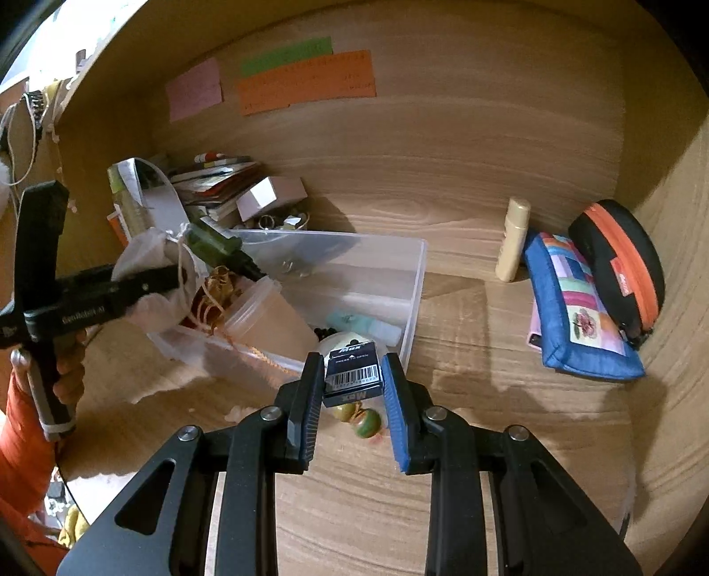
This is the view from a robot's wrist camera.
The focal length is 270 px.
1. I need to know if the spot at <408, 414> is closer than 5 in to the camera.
Yep
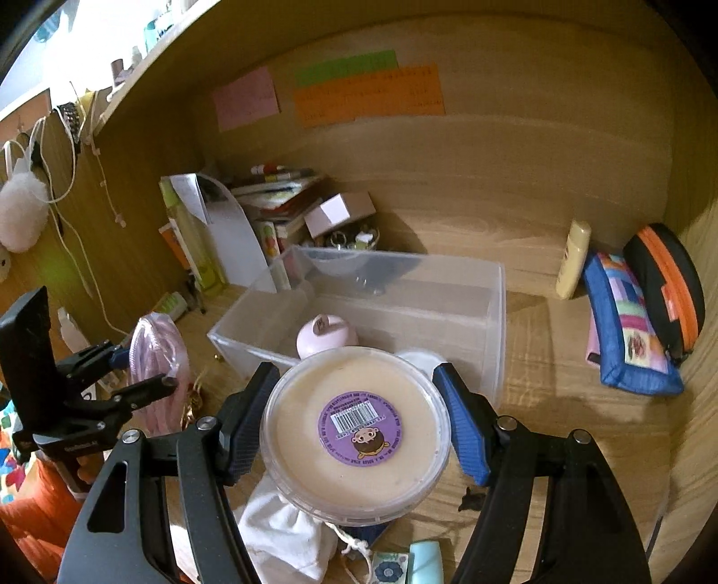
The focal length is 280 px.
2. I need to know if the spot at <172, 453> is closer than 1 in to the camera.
Nope
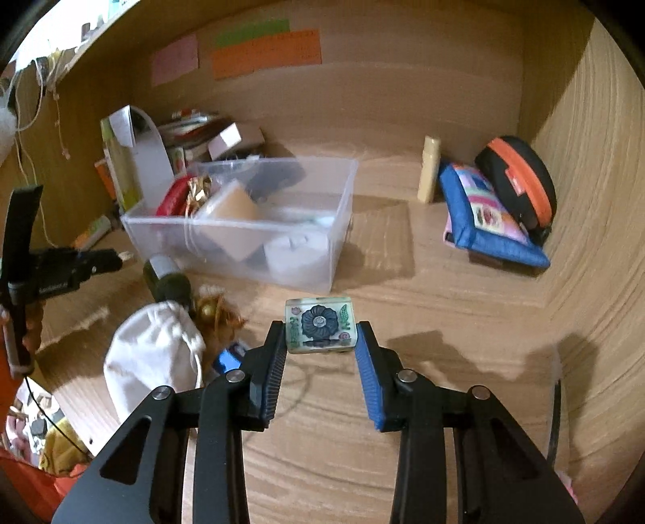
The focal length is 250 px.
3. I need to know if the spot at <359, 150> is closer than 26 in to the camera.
Yep
